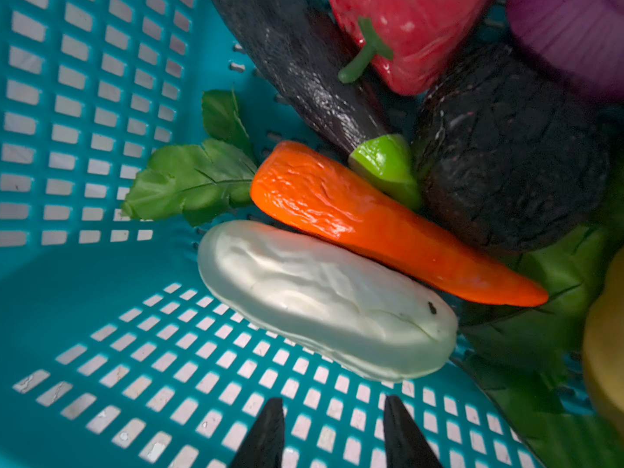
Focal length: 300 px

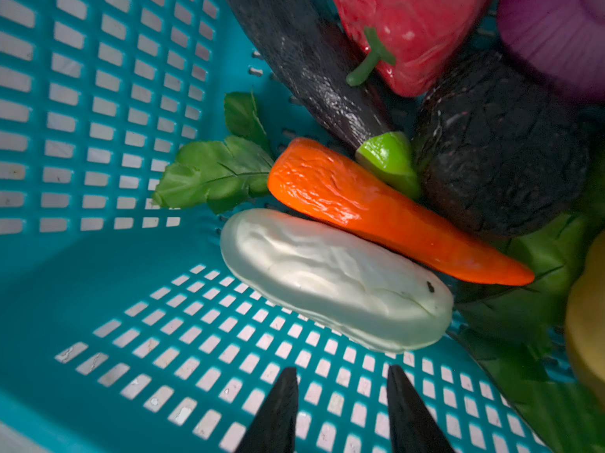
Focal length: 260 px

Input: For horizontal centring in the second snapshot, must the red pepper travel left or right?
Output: left
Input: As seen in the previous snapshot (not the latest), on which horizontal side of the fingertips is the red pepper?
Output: right
